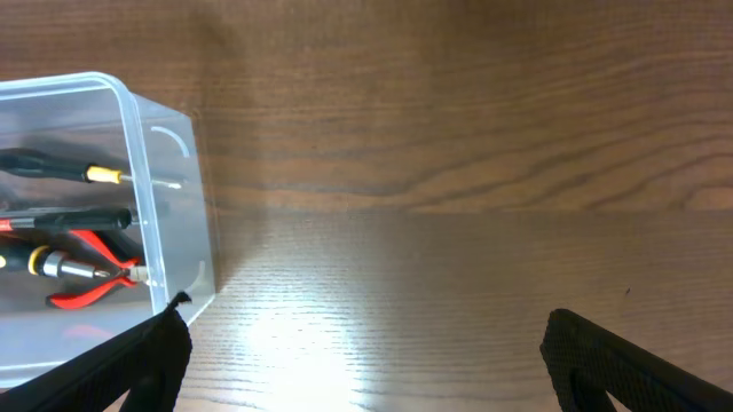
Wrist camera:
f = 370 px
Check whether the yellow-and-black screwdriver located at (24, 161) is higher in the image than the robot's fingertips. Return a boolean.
True.

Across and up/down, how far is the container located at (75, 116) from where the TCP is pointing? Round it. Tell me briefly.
Shift it 25 cm to the left and 1 cm up.

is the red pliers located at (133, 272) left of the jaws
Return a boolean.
True

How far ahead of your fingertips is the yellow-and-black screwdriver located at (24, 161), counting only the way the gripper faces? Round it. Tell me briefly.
22 cm or so.

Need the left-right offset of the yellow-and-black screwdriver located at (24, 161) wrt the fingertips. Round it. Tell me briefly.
Looks like 29 cm to the left.

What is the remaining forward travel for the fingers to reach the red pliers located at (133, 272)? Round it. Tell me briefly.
19 cm in the pointing direction.

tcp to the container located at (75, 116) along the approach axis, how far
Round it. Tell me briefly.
Around 24 cm forward.

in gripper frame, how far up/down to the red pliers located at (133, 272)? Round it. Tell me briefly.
Move the gripper 11 cm down.

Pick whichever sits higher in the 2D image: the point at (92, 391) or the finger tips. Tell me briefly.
In the 2D image, the finger tips appear higher than the point at (92, 391).

